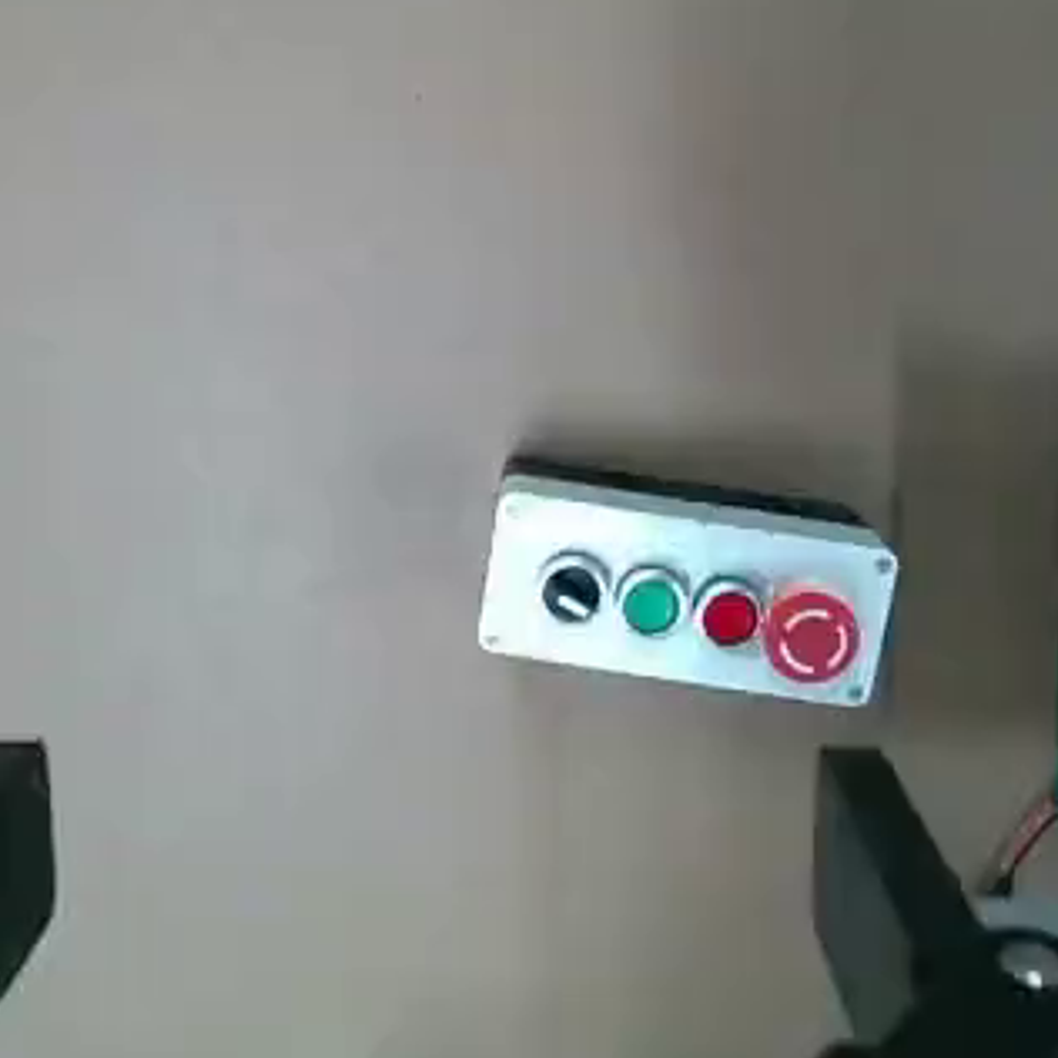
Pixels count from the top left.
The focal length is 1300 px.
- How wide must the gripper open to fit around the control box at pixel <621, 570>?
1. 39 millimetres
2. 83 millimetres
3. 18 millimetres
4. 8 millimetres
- 2
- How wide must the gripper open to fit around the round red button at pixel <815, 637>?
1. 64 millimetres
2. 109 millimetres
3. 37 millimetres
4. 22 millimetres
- 3
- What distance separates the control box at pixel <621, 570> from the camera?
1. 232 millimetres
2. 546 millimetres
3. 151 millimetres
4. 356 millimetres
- 2
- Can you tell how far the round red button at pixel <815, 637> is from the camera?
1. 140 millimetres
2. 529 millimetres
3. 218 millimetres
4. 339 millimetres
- 2
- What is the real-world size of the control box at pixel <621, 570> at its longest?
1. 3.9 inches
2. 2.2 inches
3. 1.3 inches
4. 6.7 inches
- 4
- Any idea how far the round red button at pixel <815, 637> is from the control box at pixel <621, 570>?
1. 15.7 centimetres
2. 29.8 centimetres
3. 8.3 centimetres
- 3
